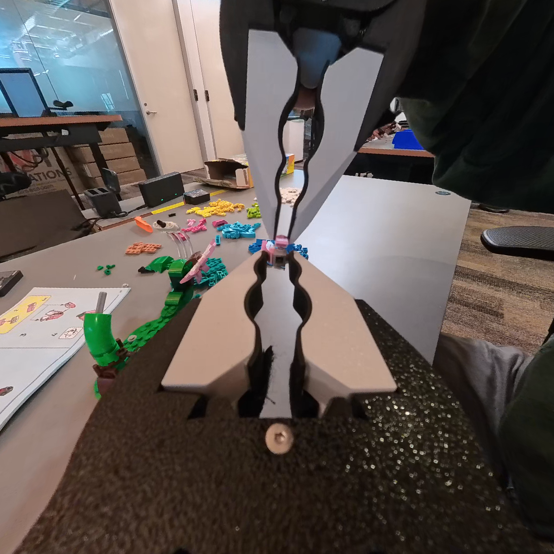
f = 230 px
- how much behind the curved green stem seen at (x=97, y=332) is the point at (x=376, y=214)
I need it in centimeters.
- About 34.2 cm.
- Is the grey table seen at (x=374, y=239) more than 70 cm from where the picture was taken?
- No.
- I want to know how far the curved green stem seen at (x=97, y=332) is from the grey table seen at (x=374, y=239). I need it in centimeters.
- About 39.8 cm.
- Calculate the distance from the point at (x=454, y=215) to the point at (x=414, y=139). I need it in centimeters.
- About 141.0 cm.
- Measure how far the point at (x=29, y=73) and the point at (x=267, y=392) are from each other. I need it in centimeters.
- About 267.5 cm.
